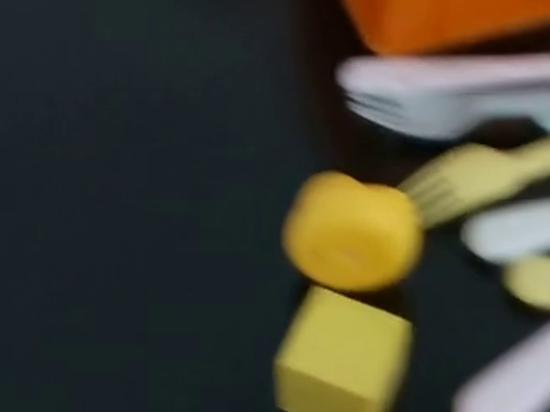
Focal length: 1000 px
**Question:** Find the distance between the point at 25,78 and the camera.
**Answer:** 48.8 centimeters

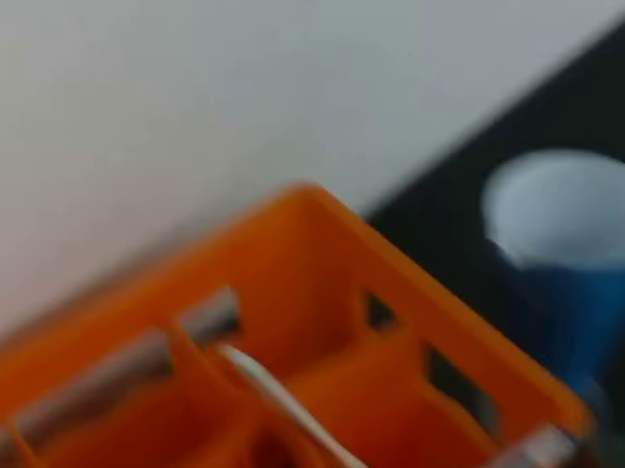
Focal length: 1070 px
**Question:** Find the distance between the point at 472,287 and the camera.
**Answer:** 57.2 centimeters

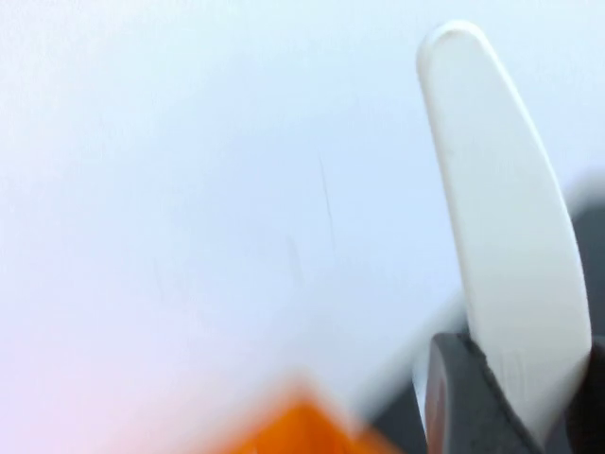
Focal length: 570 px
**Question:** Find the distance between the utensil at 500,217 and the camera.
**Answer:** 10.4 centimeters

